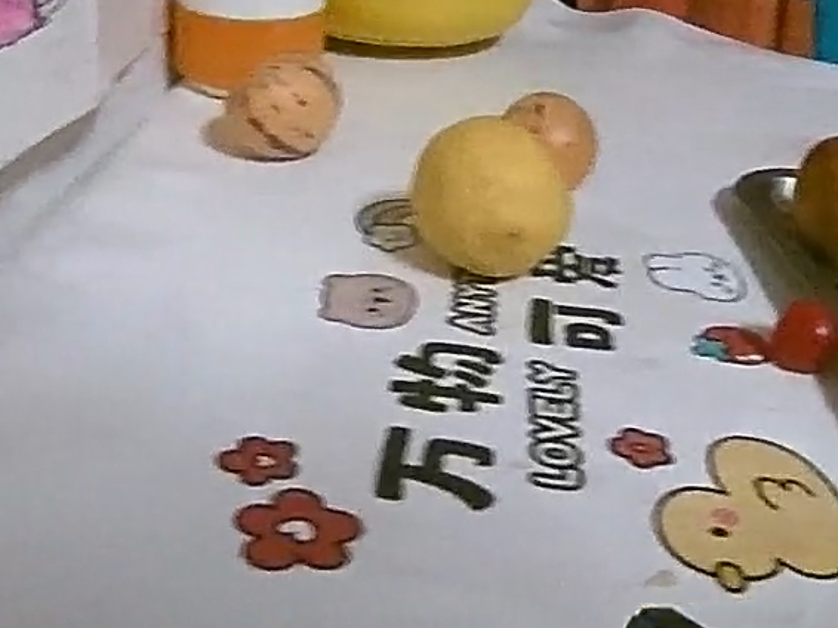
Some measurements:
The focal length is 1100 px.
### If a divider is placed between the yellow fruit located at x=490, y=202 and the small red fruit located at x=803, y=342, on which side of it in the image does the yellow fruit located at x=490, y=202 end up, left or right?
Left.

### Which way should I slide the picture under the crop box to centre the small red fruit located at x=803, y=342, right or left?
Left.

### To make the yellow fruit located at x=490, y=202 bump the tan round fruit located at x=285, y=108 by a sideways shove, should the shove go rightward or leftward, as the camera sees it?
Leftward.

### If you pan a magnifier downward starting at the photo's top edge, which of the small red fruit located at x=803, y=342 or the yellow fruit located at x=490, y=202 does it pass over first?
The yellow fruit.

